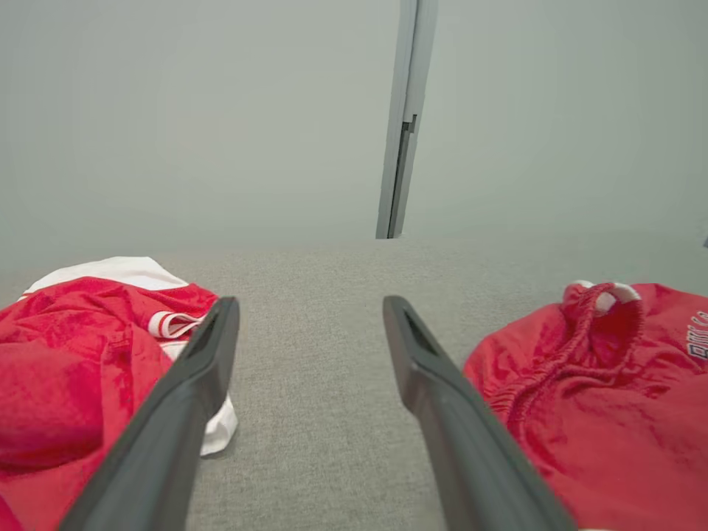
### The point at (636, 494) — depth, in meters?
0.201

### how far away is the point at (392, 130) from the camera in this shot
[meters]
0.710

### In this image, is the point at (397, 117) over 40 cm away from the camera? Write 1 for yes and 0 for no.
1

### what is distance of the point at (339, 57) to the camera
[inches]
24.2

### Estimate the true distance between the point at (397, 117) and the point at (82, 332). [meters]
0.630

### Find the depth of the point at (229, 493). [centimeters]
18.6

